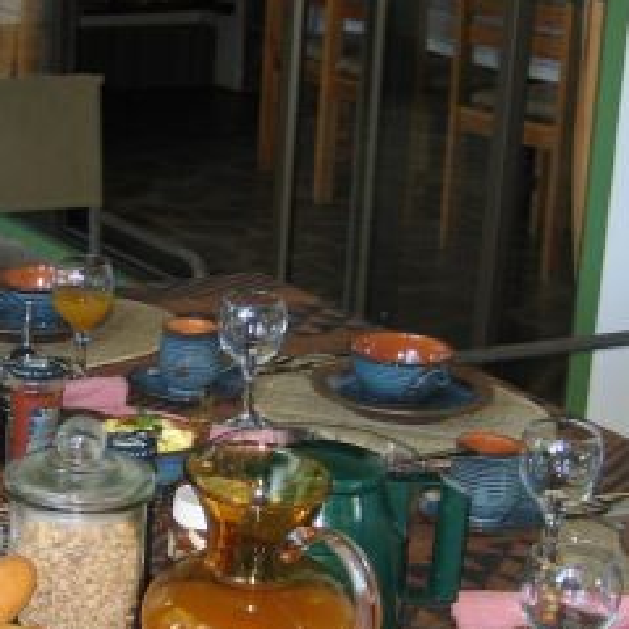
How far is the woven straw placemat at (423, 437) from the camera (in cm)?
224.6
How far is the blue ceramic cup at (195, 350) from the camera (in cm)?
230.3
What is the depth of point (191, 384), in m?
2.293
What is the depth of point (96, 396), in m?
2.205
